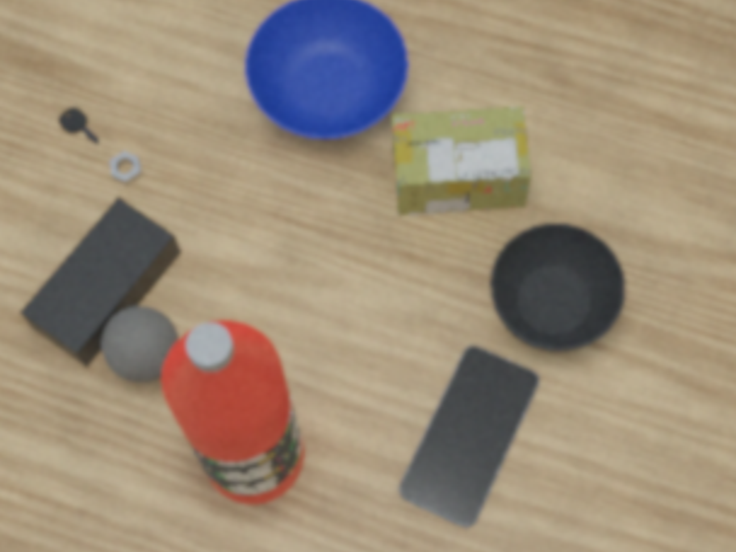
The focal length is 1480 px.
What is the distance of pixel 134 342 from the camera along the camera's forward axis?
126.0cm

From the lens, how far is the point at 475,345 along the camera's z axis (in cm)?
131.3

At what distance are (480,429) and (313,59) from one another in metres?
0.40

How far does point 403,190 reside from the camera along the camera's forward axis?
4.296 feet

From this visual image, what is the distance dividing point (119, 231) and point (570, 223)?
39.9cm

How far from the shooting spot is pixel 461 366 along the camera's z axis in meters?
1.30

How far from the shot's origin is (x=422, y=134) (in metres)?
1.31

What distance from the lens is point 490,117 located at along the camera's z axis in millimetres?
1319

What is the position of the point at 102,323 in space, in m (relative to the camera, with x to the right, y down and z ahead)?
(-0.229, 0.041, 1.291)

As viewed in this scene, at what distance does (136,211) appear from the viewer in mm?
1325

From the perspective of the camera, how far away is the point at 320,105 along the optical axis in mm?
1403

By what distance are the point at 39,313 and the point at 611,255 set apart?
19.75 inches

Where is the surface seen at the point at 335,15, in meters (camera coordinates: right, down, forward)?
(-0.031, -0.248, 1.412)
